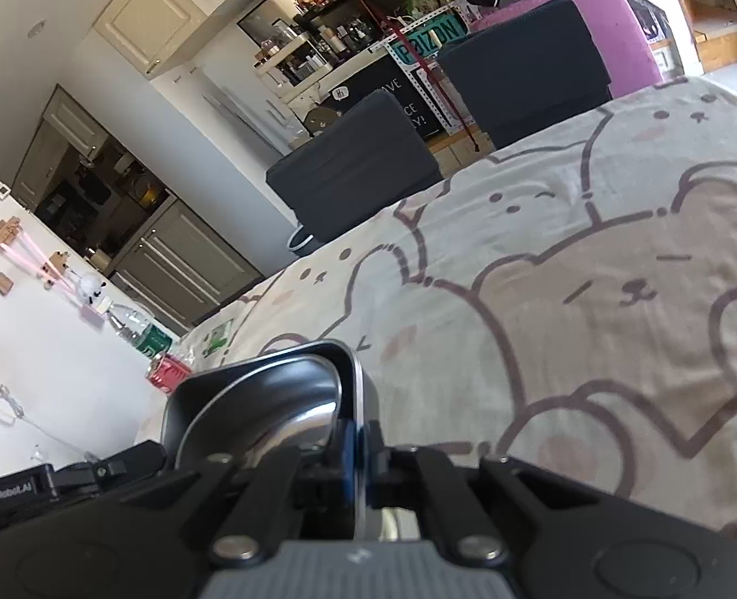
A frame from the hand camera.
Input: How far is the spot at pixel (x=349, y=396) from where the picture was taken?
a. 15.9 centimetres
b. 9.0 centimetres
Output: a. 15.9 centimetres
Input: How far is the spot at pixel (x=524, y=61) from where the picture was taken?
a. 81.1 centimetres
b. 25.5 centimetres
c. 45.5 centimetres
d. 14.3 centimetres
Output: a. 81.1 centimetres
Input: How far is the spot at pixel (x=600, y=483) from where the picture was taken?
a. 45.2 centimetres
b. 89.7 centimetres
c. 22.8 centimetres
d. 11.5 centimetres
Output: c. 22.8 centimetres
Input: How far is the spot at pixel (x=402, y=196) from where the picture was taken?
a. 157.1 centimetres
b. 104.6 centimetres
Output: b. 104.6 centimetres
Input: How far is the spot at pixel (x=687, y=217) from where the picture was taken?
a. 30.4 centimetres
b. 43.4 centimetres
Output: a. 30.4 centimetres
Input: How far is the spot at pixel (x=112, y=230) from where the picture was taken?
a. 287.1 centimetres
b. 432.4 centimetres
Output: a. 287.1 centimetres
